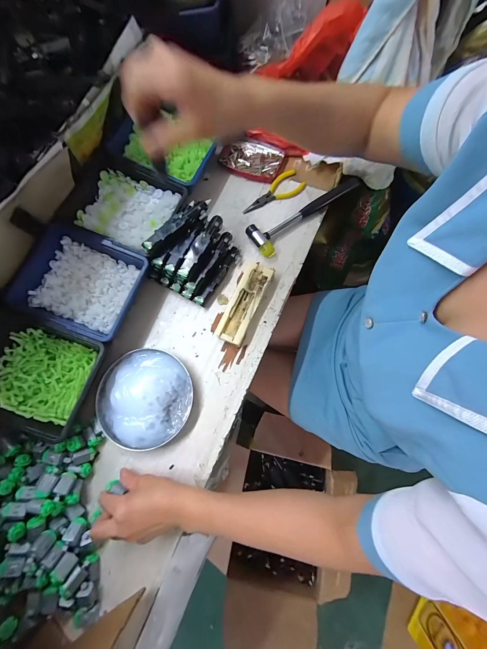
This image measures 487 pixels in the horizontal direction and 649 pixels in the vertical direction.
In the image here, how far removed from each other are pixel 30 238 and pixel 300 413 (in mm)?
542

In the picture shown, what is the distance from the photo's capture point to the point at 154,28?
0.417m

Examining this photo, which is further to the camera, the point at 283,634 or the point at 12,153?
the point at 283,634

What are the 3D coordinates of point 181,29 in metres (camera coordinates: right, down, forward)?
(-0.108, -0.512, 0.439)

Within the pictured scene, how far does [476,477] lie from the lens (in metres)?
0.157

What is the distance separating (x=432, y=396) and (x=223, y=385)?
27.0 cm

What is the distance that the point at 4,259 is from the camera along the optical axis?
1.194 feet

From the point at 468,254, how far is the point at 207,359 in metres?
0.337

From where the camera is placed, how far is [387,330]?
278 mm

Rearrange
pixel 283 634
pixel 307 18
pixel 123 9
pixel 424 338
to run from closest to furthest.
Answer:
pixel 424 338 → pixel 123 9 → pixel 307 18 → pixel 283 634

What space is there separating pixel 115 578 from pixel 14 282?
442 mm

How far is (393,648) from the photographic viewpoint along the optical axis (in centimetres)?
69.4

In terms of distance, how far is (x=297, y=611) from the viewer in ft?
2.040

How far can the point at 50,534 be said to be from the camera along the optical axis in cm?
31.8

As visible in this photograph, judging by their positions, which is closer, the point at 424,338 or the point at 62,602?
the point at 424,338

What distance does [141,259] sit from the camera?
403 mm

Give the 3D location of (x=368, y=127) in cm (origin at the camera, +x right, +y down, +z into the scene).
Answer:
(15.2, -24.1, 30.9)

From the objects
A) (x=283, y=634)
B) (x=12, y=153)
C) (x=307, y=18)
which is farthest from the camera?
(x=283, y=634)

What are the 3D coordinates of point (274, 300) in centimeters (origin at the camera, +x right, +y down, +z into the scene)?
(5.3, -4.0, 43.2)

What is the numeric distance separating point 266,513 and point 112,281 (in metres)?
0.399

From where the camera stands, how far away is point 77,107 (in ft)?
1.141

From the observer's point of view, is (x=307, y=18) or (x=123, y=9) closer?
(x=123, y=9)

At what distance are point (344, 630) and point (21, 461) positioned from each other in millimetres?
1188
